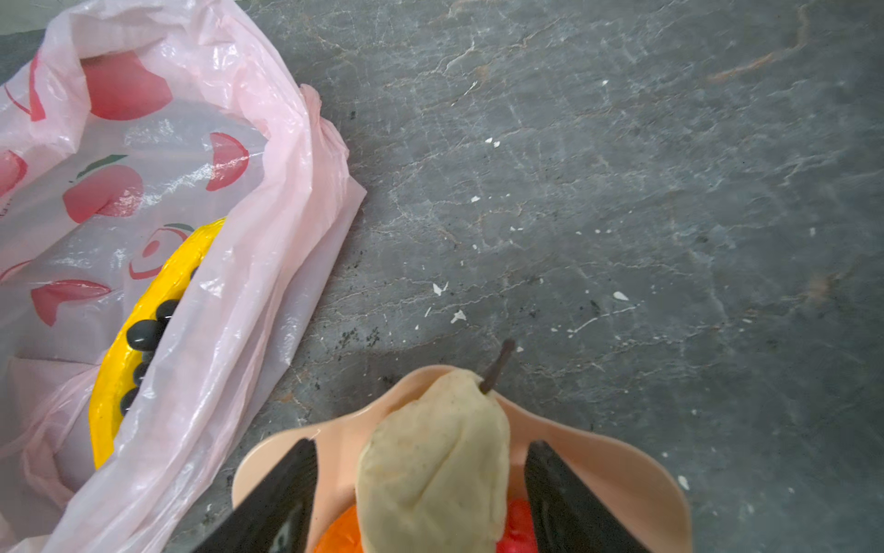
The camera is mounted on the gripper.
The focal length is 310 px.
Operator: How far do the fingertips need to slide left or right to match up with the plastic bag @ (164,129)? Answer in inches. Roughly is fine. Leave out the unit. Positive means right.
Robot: -8
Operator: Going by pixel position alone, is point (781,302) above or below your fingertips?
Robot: Above.
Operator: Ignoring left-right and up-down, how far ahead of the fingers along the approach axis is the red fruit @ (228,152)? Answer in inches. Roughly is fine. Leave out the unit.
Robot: 9
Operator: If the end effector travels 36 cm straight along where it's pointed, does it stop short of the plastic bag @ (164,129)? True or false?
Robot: False.
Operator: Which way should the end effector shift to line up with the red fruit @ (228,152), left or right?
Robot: left
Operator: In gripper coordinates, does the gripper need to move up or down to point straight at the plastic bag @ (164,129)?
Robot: up
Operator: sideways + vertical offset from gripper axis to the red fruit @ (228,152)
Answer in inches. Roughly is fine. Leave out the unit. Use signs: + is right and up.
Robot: [-7, 2]
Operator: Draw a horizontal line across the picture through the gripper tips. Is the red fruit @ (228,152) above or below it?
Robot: Above.
